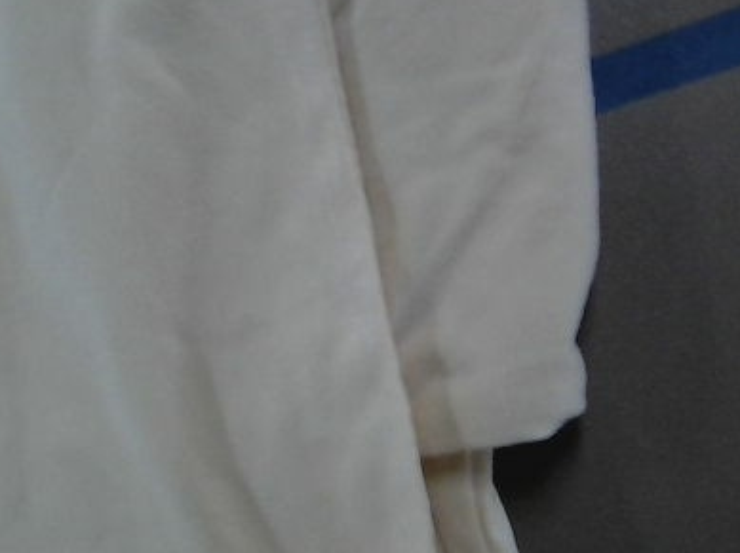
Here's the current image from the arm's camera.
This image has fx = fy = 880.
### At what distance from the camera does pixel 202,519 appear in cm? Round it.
It's 16 centimetres away.

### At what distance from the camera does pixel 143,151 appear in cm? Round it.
It's 17 centimetres away.

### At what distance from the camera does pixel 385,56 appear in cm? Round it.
It's 17 centimetres away.

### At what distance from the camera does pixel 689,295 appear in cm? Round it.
It's 16 centimetres away.

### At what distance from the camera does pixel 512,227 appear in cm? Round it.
It's 16 centimetres away.

